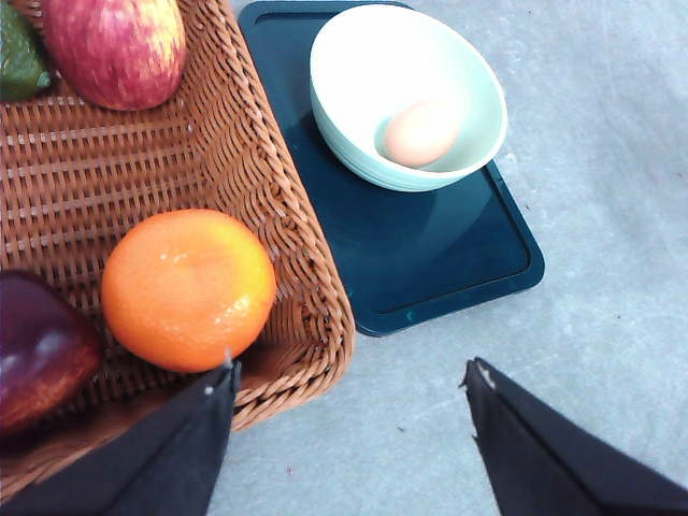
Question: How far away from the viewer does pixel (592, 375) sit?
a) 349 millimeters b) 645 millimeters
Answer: a

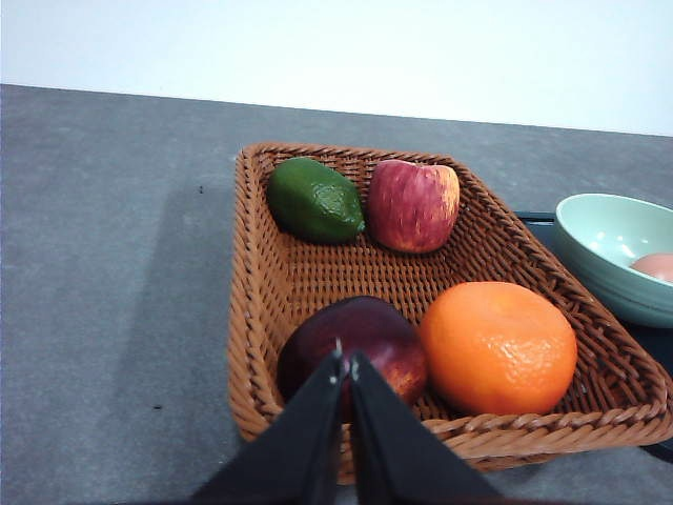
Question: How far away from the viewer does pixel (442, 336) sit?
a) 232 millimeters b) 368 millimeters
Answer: a

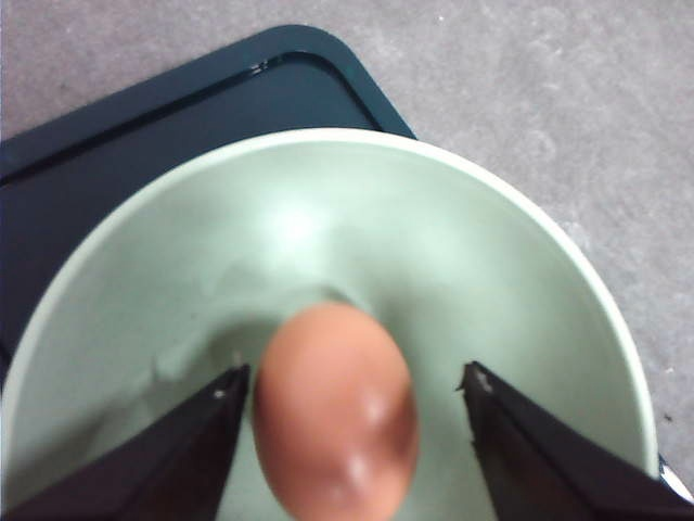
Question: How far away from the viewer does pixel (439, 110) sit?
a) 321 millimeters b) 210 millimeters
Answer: b

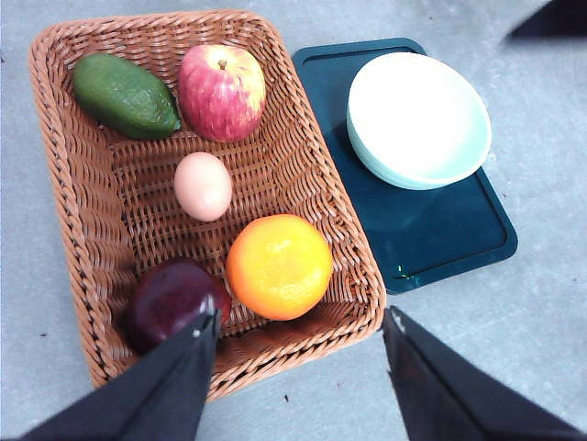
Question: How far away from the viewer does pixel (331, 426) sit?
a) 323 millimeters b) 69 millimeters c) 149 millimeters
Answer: a

